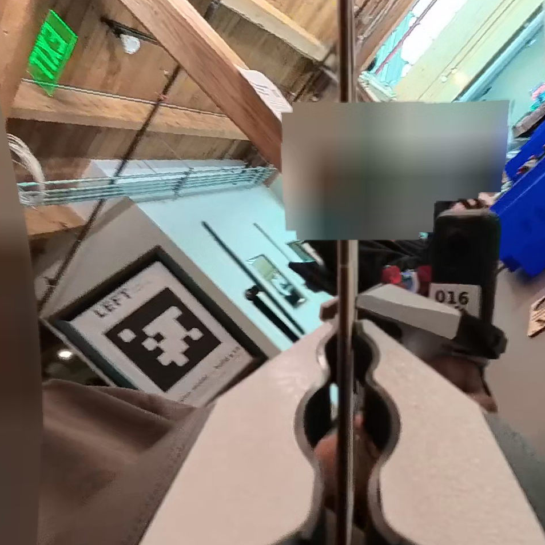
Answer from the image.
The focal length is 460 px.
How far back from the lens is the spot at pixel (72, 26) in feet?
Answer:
12.3 feet
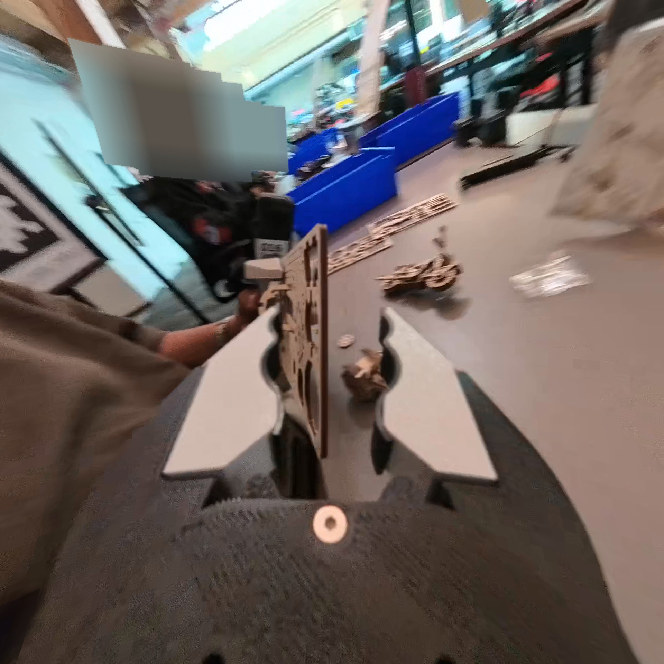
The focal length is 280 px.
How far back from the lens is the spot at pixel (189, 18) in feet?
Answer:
15.0 feet
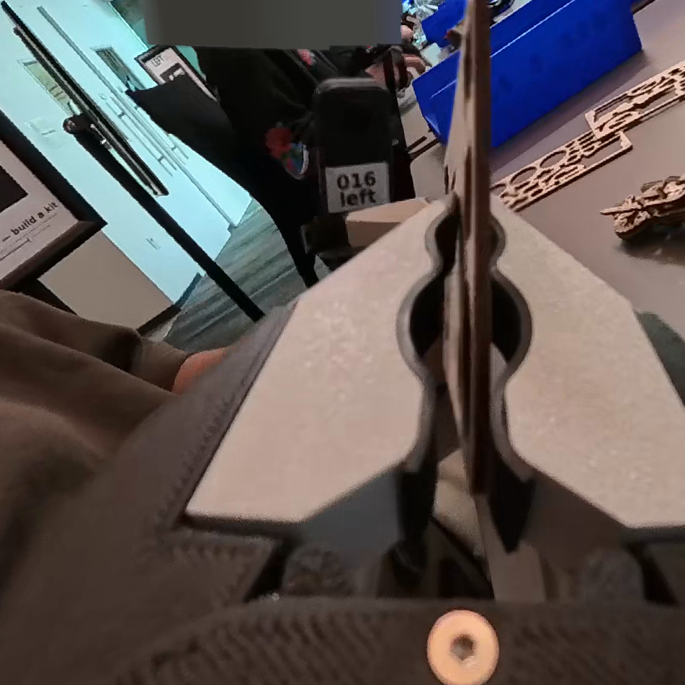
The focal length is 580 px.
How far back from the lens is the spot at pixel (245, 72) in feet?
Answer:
4.0 feet
